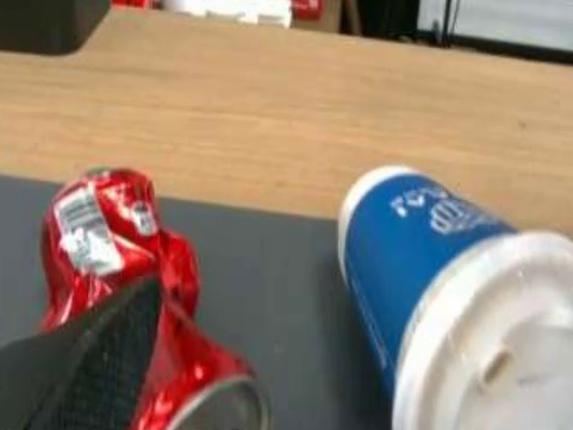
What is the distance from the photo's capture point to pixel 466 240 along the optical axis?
206 millimetres

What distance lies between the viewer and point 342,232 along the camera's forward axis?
0.289 m

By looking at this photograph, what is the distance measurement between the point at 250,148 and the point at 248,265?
0.106m

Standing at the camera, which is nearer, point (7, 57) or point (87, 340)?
point (87, 340)

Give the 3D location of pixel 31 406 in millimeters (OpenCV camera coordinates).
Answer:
(-35, 20, 82)

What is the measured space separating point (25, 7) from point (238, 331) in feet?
1.039

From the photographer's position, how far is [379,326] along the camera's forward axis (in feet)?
0.753

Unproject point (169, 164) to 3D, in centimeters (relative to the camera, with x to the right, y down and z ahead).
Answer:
(-7.5, -2.4, 39.6)

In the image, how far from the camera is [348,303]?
1.006 feet

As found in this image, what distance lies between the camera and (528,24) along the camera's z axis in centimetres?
252.7

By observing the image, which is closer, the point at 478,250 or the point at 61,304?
the point at 478,250

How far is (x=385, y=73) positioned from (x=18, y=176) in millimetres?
296

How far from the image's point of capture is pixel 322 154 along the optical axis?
411 millimetres

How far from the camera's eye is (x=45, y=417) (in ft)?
0.268

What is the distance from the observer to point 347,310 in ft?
0.992

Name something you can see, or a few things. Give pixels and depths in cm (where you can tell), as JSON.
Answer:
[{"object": "can", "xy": [154, 363]}, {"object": "cup", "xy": [469, 337], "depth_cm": 18.1}]
